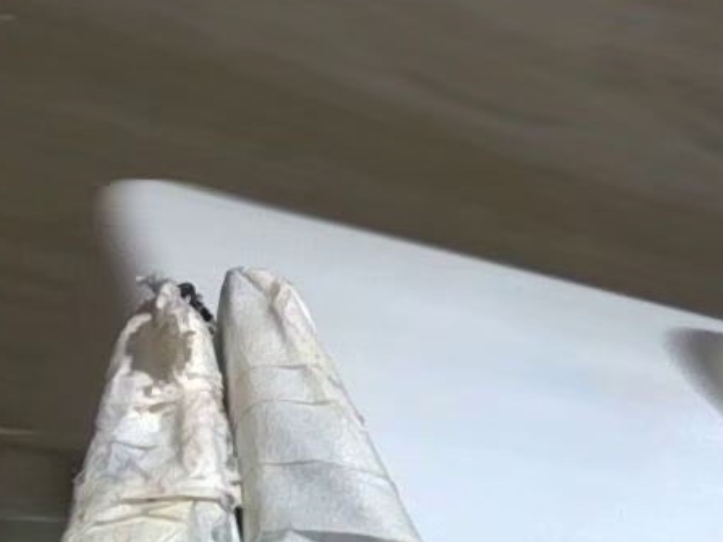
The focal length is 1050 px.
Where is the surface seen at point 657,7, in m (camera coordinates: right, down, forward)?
(0.106, -0.098, 0.440)

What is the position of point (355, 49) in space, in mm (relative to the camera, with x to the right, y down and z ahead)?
(-5, -81, 407)

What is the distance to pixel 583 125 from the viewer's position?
45.3cm

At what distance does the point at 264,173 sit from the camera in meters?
0.417

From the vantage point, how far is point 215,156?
40.7 cm

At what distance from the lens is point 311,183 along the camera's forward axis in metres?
0.426

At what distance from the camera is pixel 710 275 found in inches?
20.09

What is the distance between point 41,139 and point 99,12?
51 millimetres

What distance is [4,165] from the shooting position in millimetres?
378

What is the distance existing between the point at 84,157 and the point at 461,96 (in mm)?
147

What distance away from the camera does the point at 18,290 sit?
404mm

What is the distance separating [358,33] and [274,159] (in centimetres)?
5.5

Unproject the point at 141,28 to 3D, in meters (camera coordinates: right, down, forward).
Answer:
(-0.079, -0.086, 0.374)

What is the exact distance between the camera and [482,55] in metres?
0.426

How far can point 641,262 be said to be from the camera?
49.4 centimetres
